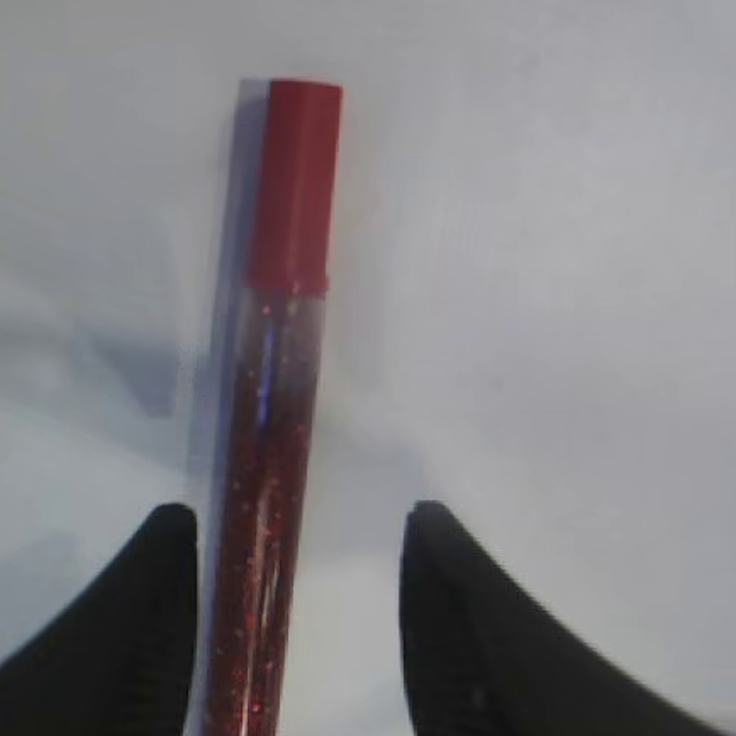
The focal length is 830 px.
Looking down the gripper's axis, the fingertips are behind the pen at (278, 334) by 2.2 cm.
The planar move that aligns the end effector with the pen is 0.3 cm to the left and 2.7 cm up.
